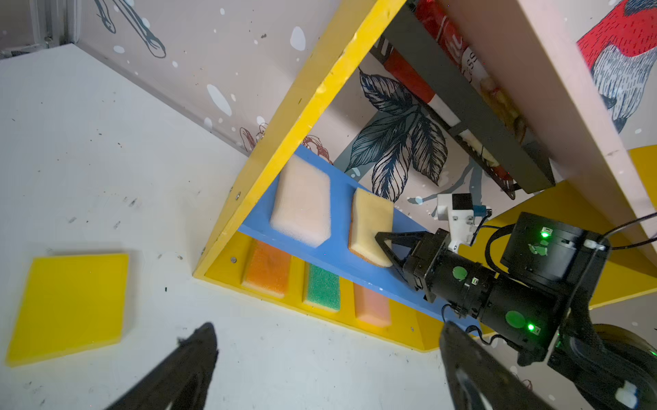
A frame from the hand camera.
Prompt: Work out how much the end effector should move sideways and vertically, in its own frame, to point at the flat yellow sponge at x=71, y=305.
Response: left by 9.8 inches, down by 3.9 inches

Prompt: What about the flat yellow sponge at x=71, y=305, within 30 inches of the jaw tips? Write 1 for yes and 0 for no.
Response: 1

